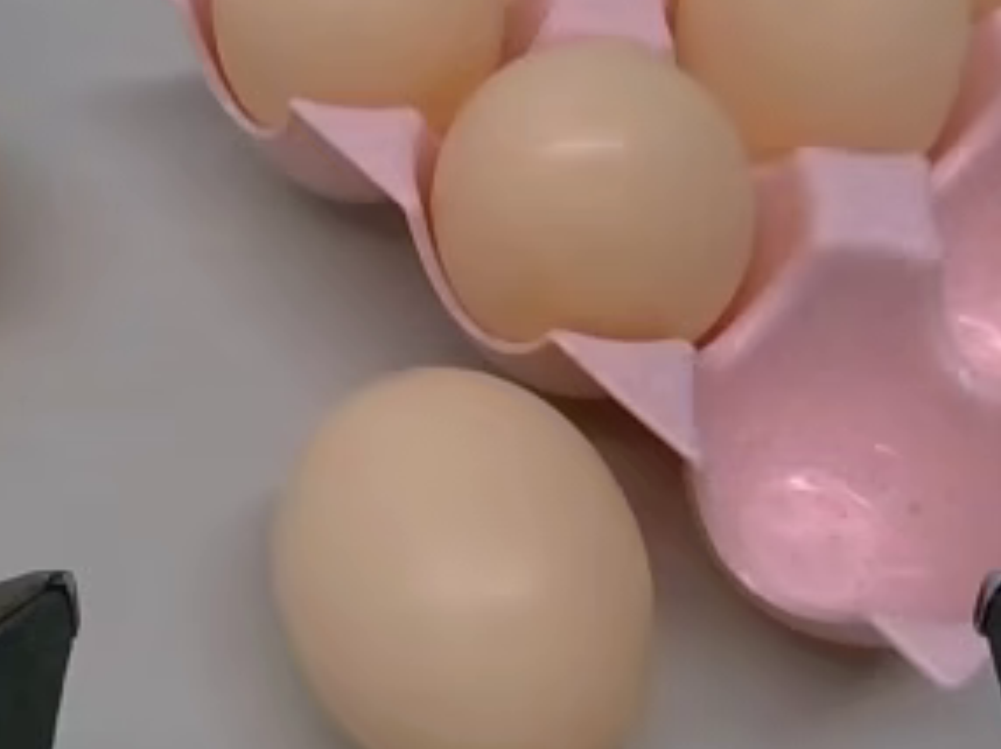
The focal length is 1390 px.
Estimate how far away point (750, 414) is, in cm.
17.1
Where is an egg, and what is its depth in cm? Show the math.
Location: (463, 600)
Edge pixels: (299, 671), (628, 507)
Size in pixels = sqrt((628 - 299)^2 + (671 - 507)^2) = 368 px
Actual size: about 3.7 cm
Distance from the camera = focal length * actual size / size in pixels = 1390 * 3.7 / 368 = 14.0 cm
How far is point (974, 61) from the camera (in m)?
0.187
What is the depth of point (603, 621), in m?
0.135
